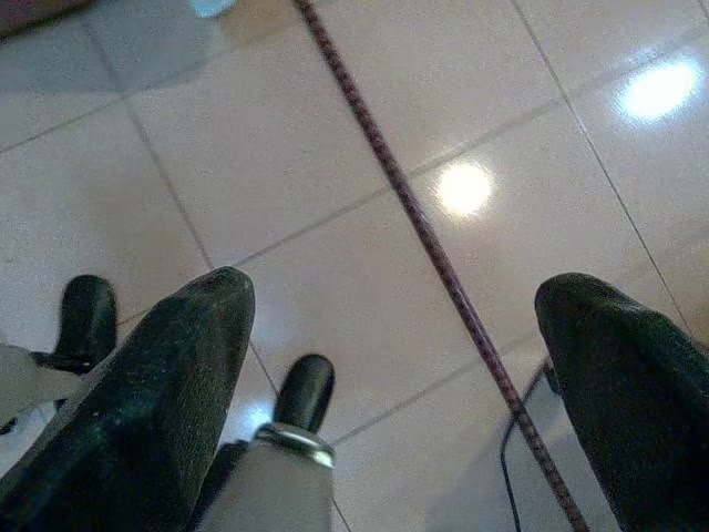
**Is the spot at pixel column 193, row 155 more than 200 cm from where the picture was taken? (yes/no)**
No

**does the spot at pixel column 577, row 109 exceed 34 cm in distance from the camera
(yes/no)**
Yes

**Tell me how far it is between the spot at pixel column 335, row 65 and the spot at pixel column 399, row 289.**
35.5 cm

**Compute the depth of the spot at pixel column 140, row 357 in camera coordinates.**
6.3 cm

